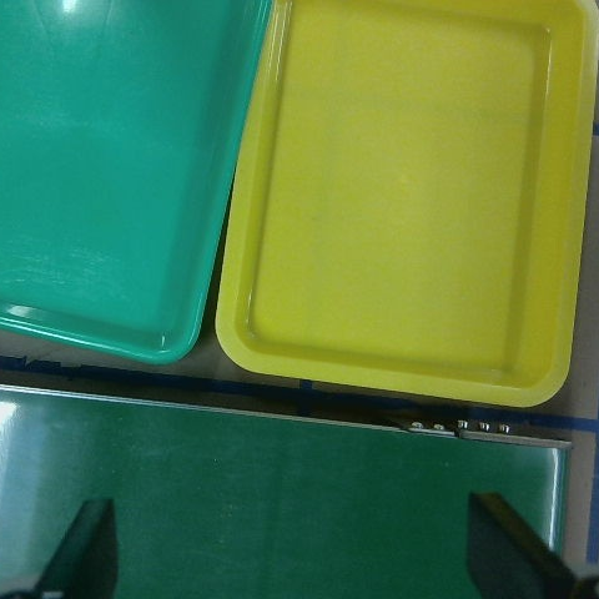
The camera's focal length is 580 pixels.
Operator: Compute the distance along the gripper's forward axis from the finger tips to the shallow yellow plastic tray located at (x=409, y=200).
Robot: 308 millimeters.
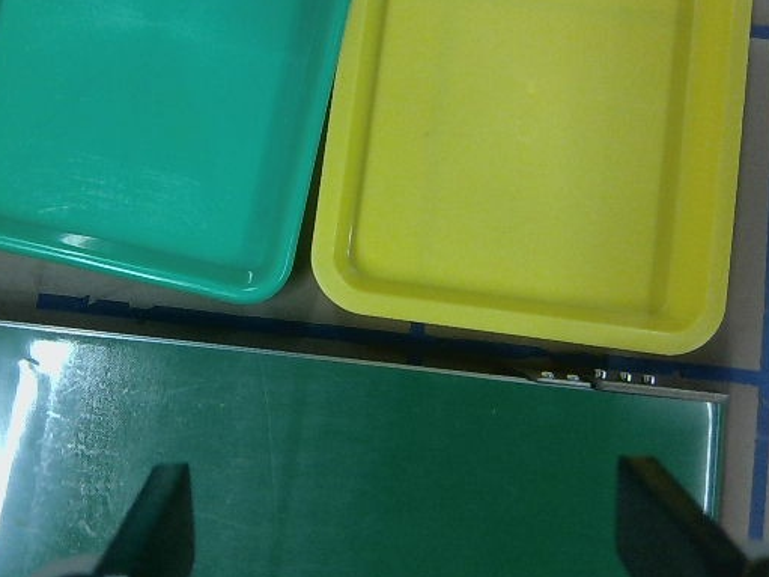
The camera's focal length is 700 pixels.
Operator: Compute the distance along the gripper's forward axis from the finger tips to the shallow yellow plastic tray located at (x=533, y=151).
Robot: 318 millimeters.
